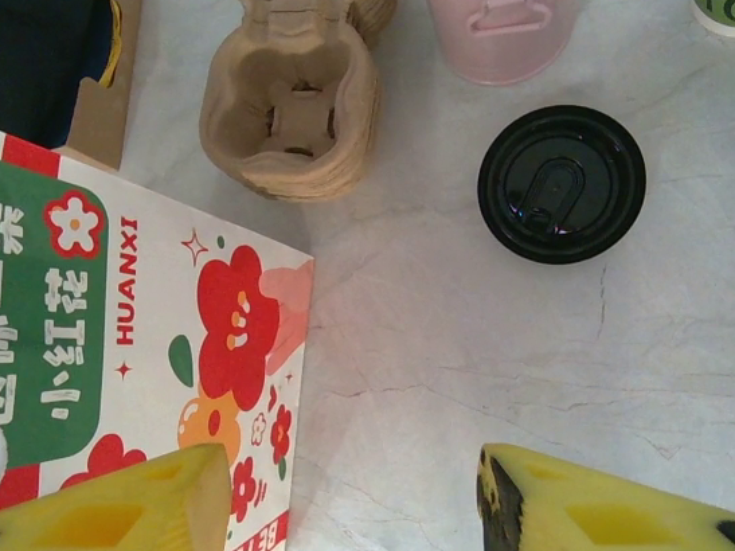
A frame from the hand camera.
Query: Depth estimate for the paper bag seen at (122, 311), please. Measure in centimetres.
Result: Around 20.0 cm.
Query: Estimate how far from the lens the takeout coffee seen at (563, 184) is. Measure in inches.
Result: Somewhere near 12.6 in.
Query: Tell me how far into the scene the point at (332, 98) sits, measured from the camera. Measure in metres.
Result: Looks like 0.350 m.
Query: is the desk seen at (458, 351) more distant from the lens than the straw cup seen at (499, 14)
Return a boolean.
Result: true
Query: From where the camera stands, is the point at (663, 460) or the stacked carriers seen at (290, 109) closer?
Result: It looks like the point at (663, 460) is nearer.
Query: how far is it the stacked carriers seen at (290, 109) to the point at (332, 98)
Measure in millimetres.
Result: Roughly 31 mm in a straight line.
